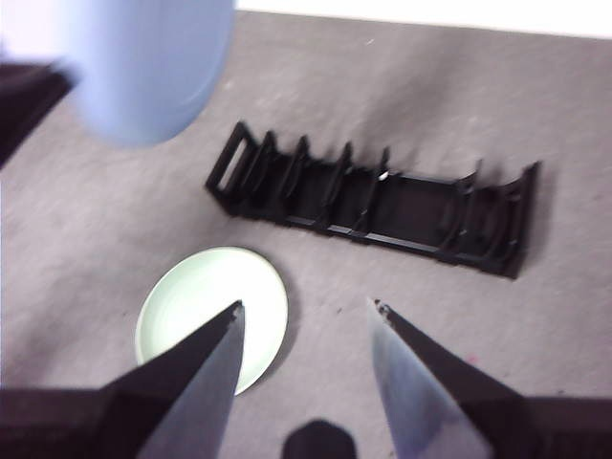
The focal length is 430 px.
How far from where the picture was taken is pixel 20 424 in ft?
0.17

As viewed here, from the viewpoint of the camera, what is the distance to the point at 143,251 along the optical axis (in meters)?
0.65

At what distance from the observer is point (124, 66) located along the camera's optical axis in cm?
22.2

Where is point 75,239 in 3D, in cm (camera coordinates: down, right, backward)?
(1.8, -37.7, -68.5)

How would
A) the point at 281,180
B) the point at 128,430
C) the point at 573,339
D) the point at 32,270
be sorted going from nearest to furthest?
1. the point at 128,430
2. the point at 573,339
3. the point at 281,180
4. the point at 32,270

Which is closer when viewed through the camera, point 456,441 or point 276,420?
point 456,441

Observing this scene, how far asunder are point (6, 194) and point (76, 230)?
0.19 meters

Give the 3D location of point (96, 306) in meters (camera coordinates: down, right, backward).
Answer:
(0.112, -0.310, -0.618)

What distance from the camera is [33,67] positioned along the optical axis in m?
0.21

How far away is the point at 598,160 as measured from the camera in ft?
1.81

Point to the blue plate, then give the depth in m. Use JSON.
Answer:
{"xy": [148, 67], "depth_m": 0.233}

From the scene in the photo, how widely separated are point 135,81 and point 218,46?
2.93 inches

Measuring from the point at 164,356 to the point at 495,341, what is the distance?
18.28 inches

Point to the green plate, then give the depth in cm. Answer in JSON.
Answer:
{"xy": [206, 310], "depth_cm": 57.7}

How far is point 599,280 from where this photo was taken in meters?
0.49

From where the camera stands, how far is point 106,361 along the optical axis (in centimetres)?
57.5

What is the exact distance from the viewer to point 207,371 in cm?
9.1

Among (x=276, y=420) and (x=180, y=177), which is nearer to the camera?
(x=276, y=420)

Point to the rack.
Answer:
(373, 201)

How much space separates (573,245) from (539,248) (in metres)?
0.04
